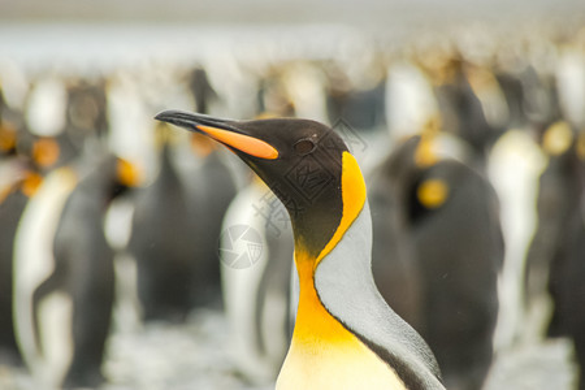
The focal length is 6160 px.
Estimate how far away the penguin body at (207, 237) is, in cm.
1473.4
